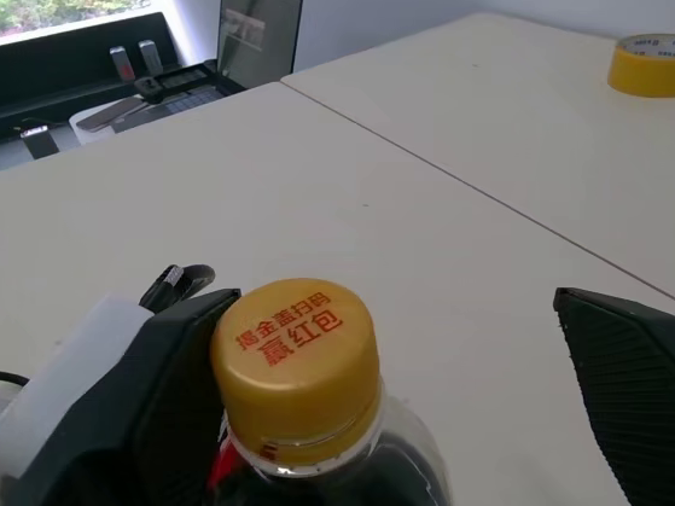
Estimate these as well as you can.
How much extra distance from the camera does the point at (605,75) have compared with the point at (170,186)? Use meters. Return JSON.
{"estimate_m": 0.091}

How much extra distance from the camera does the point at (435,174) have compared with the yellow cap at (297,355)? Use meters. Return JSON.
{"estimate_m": 0.357}

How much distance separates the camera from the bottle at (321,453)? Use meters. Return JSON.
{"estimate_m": 0.084}

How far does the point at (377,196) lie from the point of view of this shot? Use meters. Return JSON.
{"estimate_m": 0.414}

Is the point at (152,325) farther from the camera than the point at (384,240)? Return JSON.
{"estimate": false}

